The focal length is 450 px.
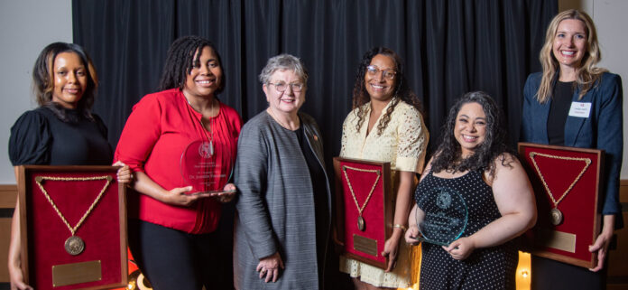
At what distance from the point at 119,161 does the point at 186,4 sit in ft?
5.02

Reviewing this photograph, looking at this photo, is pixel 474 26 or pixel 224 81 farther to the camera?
pixel 474 26

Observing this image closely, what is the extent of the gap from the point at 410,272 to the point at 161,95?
153cm

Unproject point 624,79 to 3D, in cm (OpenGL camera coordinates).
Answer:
(236, 50, -341)

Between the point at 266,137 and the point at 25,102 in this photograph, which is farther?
the point at 25,102

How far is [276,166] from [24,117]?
3.64 ft

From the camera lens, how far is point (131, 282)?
299cm

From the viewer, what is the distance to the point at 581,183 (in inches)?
78.1

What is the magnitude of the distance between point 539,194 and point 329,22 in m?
1.82

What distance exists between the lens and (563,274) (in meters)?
2.15

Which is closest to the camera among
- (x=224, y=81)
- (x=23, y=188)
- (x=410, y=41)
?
(x=23, y=188)

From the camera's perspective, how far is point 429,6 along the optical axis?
10.5 ft

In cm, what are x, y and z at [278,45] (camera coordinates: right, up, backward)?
(-25, 70, -317)

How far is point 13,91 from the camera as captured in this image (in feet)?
10.8

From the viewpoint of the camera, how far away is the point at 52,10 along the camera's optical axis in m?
3.27

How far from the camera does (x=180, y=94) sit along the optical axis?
2.16 m

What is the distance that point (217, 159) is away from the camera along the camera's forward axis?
208cm

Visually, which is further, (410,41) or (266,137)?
(410,41)

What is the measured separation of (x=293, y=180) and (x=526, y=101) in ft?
4.27

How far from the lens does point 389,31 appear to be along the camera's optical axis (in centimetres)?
319

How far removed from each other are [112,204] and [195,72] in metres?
0.71

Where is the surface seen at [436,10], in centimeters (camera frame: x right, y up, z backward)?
(88, 96, -322)

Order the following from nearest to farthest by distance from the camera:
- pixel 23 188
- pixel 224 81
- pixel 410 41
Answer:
pixel 23 188, pixel 224 81, pixel 410 41
